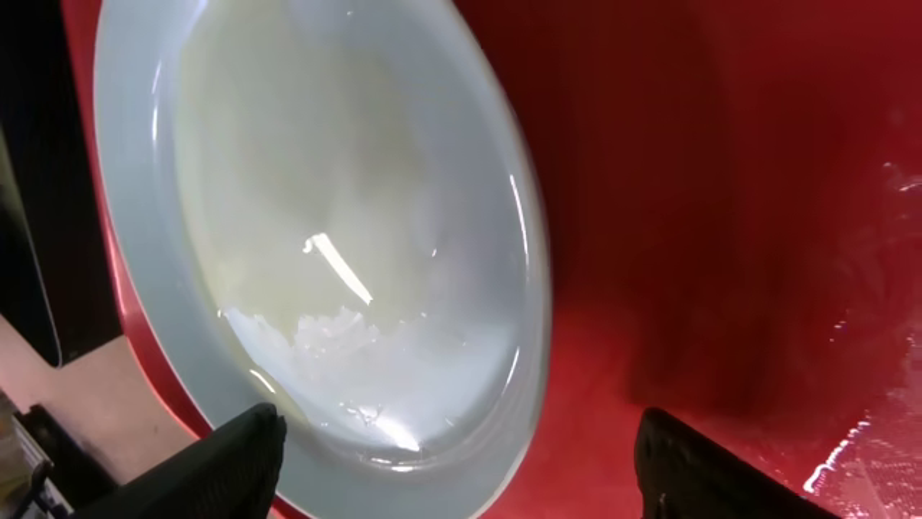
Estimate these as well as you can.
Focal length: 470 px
Tapping the red tray seen at column 721, row 188 on its left edge sends it which way, away from the centre or toward the centre of the image?
away from the centre
Cropping away the half of the image without the part of the red tray seen at column 721, row 188, which half would be kept, left or right?
right
